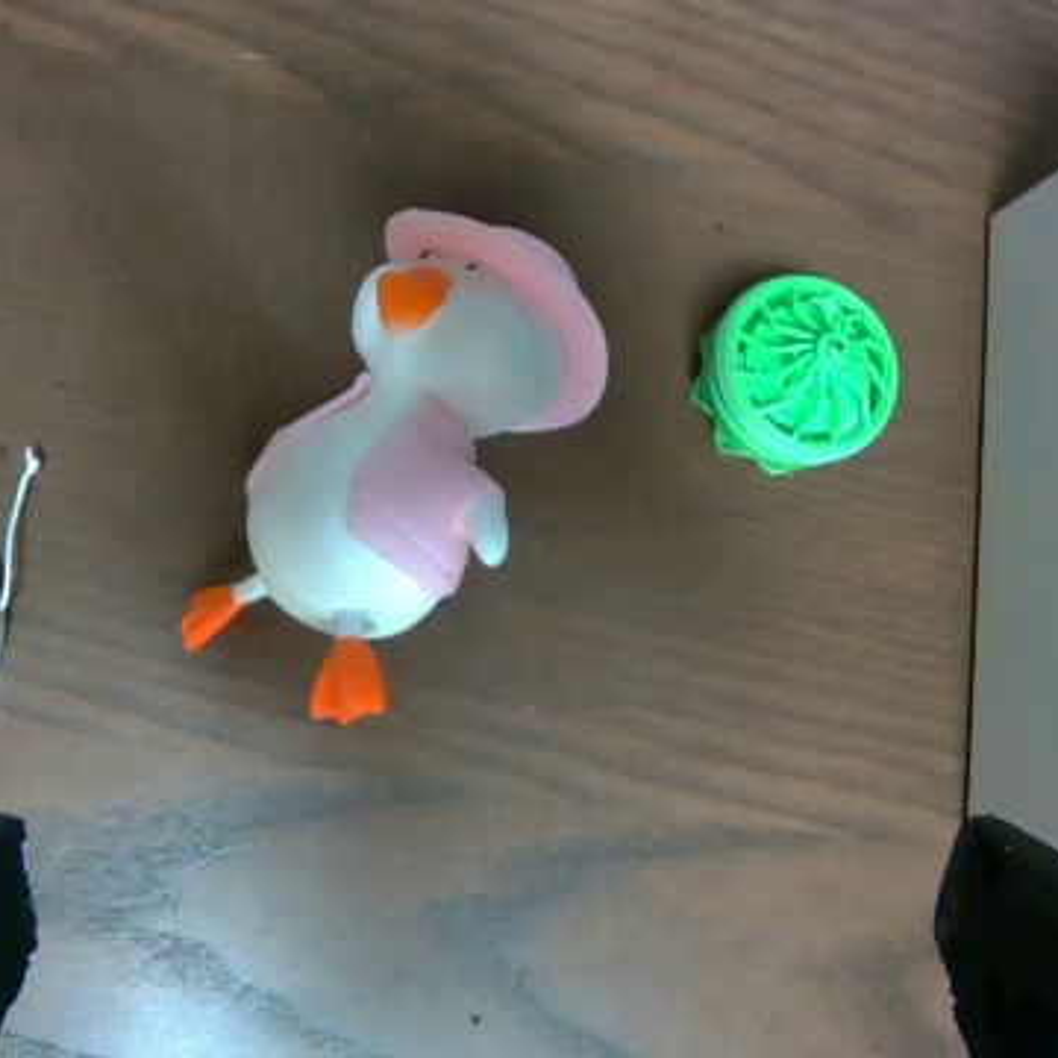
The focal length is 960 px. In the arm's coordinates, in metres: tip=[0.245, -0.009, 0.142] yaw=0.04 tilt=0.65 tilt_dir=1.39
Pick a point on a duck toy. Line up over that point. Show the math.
Duck toy: at (377, 504)
Where the gripper would land: (369, 763)
Gap right in the image ≈ -0.003 m
Gap up in the image ≈ 0.058 m
Image right, in the arm's axes = (cos(yaw), sin(yaw)) = (cos(0.04), sin(0.04)) = (0.999, 0.040)
Image up, in the arm's axes = (-sin(yaw), cos(yaw)) = (-0.040, 0.999)
Move = gap right * image right + gap up * image up = -0.003 * (0.999, 0.040) + 0.058 * (-0.040, 0.999) = (-0.005, 0.058) m
Target = tip + move = (0.245, -0.009) + (-0.005, 0.058) = (0.240, 0.049) m
Length of the move = sqrt((-0.005)^2 + 0.058^2) = 0.058 m
Lined up before the move (within 0.02 m)? 0.058 >= 0.02, so no
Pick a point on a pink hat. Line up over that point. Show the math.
Pink hat: at (421, 230)
Where the gripper would land: (369, 763)
Gap right in the image ≈ 0.007 m
Gap up in the image ≈ 0.125 m
Image right, in the arm's axes = (cos(yaw), sin(yaw)) = (cos(0.04), sin(0.04)) = (0.999, 0.040)
Image up, in the arm's axes = (-sin(yaw), cos(yaw)) = (-0.040, 0.999)
Move = gap right * image right + gap up * image up = 0.007 * (0.999, 0.040) + 0.125 * (-0.040, 0.999) = (0.002, 0.125) m
Target = tip + move = (0.245, -0.009) + (0.002, 0.125) = (0.247, 0.116) m
Length of the move = sqrt(0.002^2 + 0.125^2) = 0.125 m
Lined up before the move (within 0.02 m)? 0.125 >= 0.02, so no
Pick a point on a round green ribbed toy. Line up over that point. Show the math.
Round green ribbed toy: at (794, 392)
Where the gripper would land: (369, 763)
Gap right in the image ≈ 0.108 m
Gap up in the image ≈ 0.097 m
Image right, in the arm's axes = (cos(yaw), sin(yaw)) = (cos(0.04), sin(0.04)) = (0.999, 0.040)
Image up, in the arm's axes = (-sin(yaw), cos(yaw)) = (-0.040, 0.999)
Move = gap right * image right + gap up * image up = 0.108 * (0.999, 0.040) + 0.097 * (-0.040, 0.999) = (0.104, 0.101) m
Target = tip + move = (0.245, -0.009) + (0.104, 0.101) = (0.349, 0.092) m
Length of the move = sqrt(0.104^2 + 0.101^2) = 0.145 m
Lined up before the move (within 0.02 m)? 0.145 >= 0.02, so no
